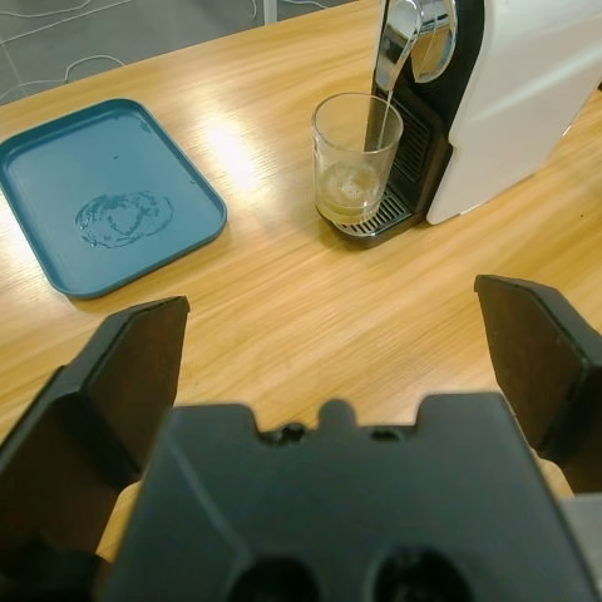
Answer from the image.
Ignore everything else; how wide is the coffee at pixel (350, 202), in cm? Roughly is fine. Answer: 6 centimeters
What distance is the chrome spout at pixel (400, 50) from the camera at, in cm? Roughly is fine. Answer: 25 centimeters
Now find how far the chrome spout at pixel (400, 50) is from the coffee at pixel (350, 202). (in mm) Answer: 117 millimeters
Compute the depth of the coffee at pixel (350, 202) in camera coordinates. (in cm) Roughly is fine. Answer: 33 centimeters
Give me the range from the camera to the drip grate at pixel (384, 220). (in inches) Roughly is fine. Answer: 14 inches
